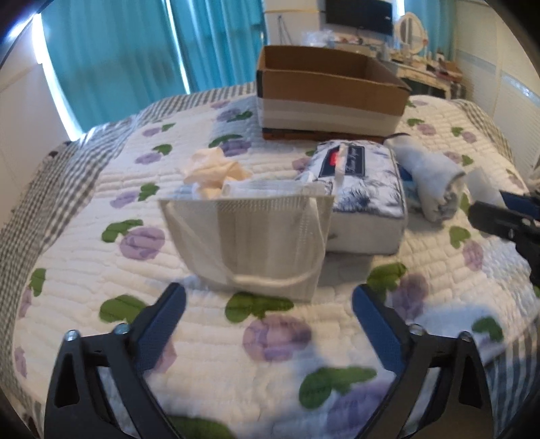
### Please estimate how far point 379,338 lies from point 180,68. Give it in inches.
94.1in

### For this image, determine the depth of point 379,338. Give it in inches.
2.9in

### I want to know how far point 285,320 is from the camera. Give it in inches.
5.5in

